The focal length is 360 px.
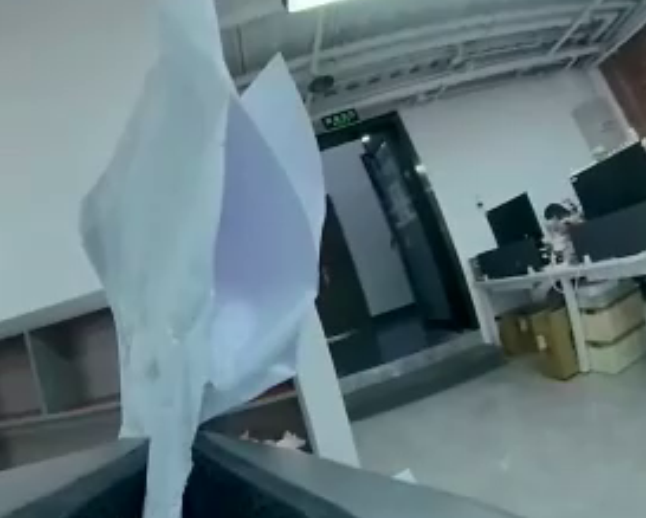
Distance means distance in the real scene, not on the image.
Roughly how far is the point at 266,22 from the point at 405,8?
3.736 ft

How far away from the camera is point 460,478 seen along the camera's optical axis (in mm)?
2214

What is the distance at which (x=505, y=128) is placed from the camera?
13.154ft

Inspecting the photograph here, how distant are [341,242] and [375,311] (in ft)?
2.842

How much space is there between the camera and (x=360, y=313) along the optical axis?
403.5 cm

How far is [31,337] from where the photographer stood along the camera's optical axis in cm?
61.3

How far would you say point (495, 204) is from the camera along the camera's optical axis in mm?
3869

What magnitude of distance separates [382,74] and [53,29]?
301.0 cm

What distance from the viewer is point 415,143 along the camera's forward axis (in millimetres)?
3841

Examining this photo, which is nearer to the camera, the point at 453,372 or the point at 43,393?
the point at 43,393

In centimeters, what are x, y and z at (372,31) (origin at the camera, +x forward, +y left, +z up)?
(262.5, -47.9, 171.8)

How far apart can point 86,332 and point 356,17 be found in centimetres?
267.2

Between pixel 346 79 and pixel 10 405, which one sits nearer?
pixel 10 405

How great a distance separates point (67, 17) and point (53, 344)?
1.087m

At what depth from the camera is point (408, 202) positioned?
13.371ft

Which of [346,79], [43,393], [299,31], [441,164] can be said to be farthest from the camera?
[441,164]

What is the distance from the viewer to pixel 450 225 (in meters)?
3.777

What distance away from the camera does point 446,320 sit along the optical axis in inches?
154.99

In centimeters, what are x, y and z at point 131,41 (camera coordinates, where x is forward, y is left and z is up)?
(87.0, 52.5, 67.6)

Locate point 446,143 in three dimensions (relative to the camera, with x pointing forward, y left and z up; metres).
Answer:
(3.894, -1.340, 1.197)

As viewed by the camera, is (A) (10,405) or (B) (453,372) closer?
(A) (10,405)

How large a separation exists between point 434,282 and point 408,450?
6.116 feet

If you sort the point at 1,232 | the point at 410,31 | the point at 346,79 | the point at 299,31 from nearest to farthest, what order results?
1. the point at 1,232
2. the point at 299,31
3. the point at 410,31
4. the point at 346,79
